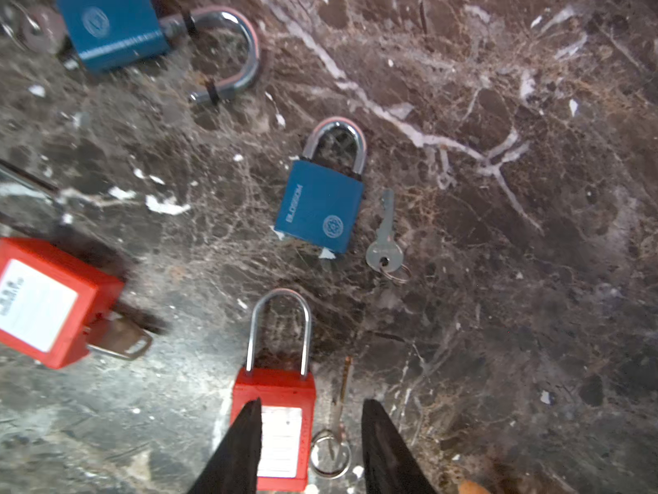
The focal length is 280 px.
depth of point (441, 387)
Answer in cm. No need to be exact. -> 16 cm
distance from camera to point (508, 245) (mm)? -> 166 mm
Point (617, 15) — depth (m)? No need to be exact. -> 0.18 m
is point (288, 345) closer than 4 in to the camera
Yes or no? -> No
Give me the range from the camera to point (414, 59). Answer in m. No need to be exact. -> 0.16 m
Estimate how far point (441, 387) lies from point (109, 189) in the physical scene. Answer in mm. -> 201 mm
